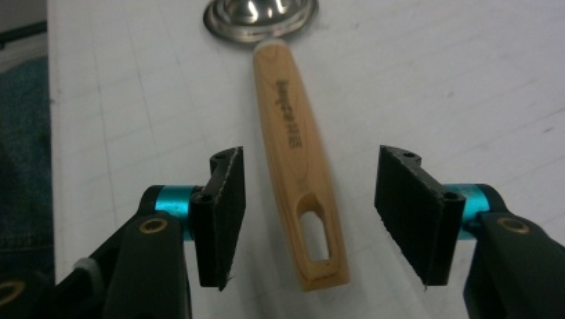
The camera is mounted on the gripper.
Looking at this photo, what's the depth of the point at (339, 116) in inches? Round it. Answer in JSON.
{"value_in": 6}
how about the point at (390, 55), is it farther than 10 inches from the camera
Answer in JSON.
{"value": false}
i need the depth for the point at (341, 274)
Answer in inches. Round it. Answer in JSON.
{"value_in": 4}
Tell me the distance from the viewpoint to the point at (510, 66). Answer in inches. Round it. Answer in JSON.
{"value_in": 6}
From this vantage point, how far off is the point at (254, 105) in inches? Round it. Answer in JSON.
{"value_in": 6}
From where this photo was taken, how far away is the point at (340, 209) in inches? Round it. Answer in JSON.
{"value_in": 5}
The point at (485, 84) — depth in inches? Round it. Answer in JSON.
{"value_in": 6}
